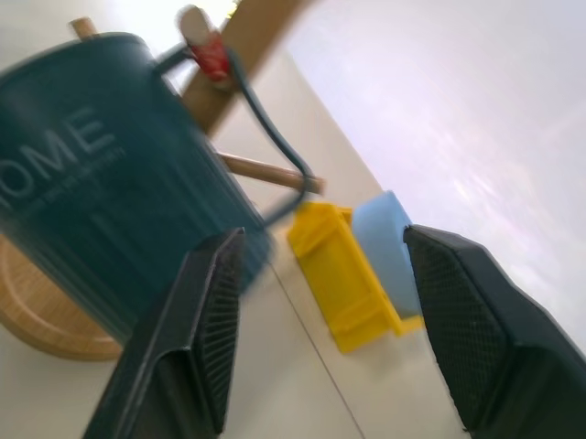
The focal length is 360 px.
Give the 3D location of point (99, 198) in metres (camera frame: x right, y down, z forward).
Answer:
(-0.053, -0.006, 0.102)

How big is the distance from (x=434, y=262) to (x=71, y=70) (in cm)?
10.9

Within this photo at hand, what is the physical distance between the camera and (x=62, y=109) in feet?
0.320

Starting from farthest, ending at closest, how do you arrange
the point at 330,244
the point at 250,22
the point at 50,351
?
the point at 330,244
the point at 50,351
the point at 250,22

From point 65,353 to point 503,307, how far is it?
223 mm

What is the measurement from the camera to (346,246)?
32.5 centimetres

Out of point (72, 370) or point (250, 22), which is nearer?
point (250, 22)

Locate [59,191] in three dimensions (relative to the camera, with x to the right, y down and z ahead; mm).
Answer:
(-63, -8, 98)

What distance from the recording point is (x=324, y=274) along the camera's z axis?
0.348 meters

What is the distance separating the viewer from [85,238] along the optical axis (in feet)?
0.337

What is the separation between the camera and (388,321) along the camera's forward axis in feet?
0.992

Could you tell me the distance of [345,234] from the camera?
0.325 metres

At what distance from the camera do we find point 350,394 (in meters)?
0.334

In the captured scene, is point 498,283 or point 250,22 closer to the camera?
point 498,283

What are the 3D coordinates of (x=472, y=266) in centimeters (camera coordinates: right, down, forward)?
(3.6, 0.9, 7.1)

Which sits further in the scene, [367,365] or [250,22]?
[367,365]

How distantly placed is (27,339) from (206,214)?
15.0cm

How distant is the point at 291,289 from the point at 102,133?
283mm

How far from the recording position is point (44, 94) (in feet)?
0.314

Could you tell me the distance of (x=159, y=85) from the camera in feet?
0.402

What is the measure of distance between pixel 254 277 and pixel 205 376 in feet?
0.218

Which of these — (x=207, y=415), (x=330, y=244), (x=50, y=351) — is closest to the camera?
(x=207, y=415)

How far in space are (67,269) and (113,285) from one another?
0.014 metres
